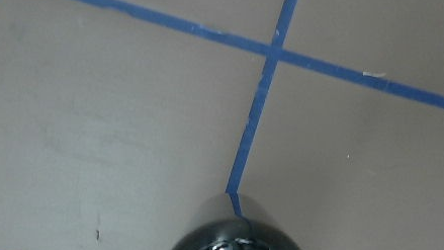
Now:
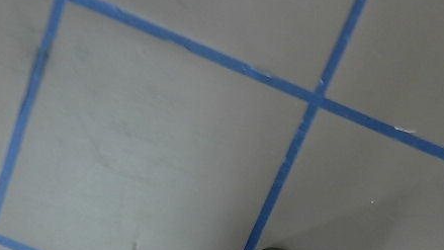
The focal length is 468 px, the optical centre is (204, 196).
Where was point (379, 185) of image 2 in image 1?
[353, 139]
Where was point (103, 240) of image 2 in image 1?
[64, 231]
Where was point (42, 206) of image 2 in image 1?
out of view
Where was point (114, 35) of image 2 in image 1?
[50, 7]
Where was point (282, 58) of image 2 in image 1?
[232, 11]
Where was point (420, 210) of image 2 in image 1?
[400, 160]
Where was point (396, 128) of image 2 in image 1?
[365, 73]
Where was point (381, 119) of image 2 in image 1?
[346, 67]
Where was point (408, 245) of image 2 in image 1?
[392, 201]
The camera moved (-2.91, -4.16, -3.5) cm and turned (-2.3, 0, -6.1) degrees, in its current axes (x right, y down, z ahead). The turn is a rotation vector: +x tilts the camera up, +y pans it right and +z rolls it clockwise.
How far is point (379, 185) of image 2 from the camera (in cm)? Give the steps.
Same point in image 1: (353, 139)
Lens distortion: small
With the camera's turn undone = (353, 139) rotated by (2.3, 0, 6.1) degrees = (360, 136)
Shift in y = 136 - 185 = -49 px
Pixels from centre = 136 - 196 = -60 px
Depth = (focal length * move down - pixels from centre * move ahead) / shift = (468 * (-4.16) - (-60) * (-3.5)) / (-49) = (-1946.88 - 210) / (-49) = -2156.88 / (-49) = 44.0 cm
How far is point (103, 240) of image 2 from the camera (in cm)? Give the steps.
Same point in image 1: (64, 231)
Lens distortion: small
With the camera's turn undone = (64, 231) rotated by (2.3, 0, 6.1) degrees = (62, 197)
Shift in y = 197 - 240 = -43 px
Pixels from centre = 197 - 196 = 1 px
Depth = (focal length * move down - pixels from centre * move ahead) / shift = (468 * (-4.16) - 1 * (-3.5)) / (-43) = (-1946.88 - (-3.5)) / (-43) = -1943.38 / (-43) = 45.2 cm
